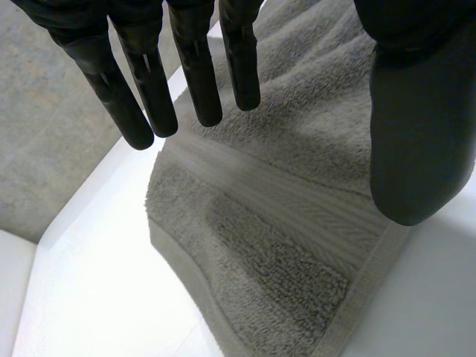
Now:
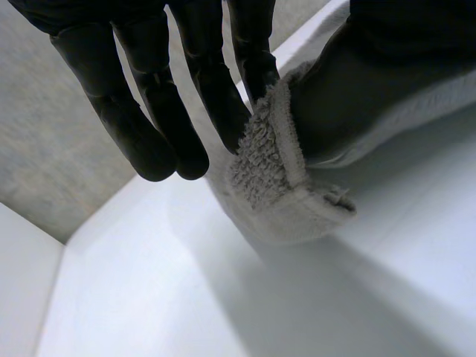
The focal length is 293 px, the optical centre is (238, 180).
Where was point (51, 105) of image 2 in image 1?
out of view
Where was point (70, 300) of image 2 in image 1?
[39, 298]
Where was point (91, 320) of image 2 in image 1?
[56, 314]
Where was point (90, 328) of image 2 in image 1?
[55, 322]
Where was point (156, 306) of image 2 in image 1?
[107, 294]
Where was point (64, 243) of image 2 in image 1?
[36, 243]
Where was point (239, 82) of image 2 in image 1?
hidden
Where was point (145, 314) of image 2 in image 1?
[98, 302]
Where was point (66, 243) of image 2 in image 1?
[38, 242]
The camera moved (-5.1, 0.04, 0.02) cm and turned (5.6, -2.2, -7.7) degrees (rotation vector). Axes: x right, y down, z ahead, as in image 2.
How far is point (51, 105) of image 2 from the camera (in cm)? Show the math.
Same point in image 1: out of view, so can't triangulate
Depth by eye ≈ 54.7 cm
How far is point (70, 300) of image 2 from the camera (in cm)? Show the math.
Same point in image 1: (39, 298)
Lens distortion: small
Without the rotation = (39, 298) rotated by (-5.6, 2.2, 7.7) degrees = (31, 301)
Parallax in x = 31 − 70 = -39 px
Pixels from centre = 31 − 238 = -207 px
Depth = (focal length × move right − pixels from centre × move ahead) ÷ parallax = (293 × (-5.1) − (-207) × 0.02) ÷ (-39) = (-1494.3 − (-4.14)) ÷ (-39) = -1490.16 ÷ (-39) = 38.2 cm
